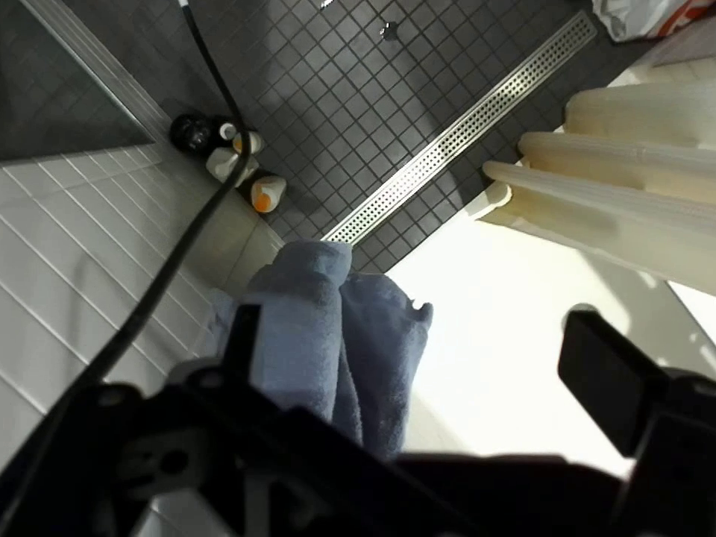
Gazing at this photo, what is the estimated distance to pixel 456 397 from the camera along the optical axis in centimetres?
159.6

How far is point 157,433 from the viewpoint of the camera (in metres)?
0.104

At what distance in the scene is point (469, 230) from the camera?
147.5 centimetres

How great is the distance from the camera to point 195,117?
1.174 m

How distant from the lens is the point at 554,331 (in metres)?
1.575

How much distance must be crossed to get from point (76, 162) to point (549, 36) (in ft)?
3.805

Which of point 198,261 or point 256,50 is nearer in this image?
point 198,261

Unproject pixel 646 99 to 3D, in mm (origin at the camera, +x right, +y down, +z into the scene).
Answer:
(559, -330, 1117)

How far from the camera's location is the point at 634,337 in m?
1.603

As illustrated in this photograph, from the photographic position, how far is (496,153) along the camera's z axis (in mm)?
1433

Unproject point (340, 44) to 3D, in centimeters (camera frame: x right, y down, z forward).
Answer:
(-4.4, -54.3, 132.7)

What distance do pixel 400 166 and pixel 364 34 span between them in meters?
0.330

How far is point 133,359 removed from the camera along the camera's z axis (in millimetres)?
479

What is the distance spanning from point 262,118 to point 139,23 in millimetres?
365

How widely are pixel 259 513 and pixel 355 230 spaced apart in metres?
1.358

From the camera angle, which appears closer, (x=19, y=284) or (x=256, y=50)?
(x=19, y=284)

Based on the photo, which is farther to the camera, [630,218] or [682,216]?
[630,218]
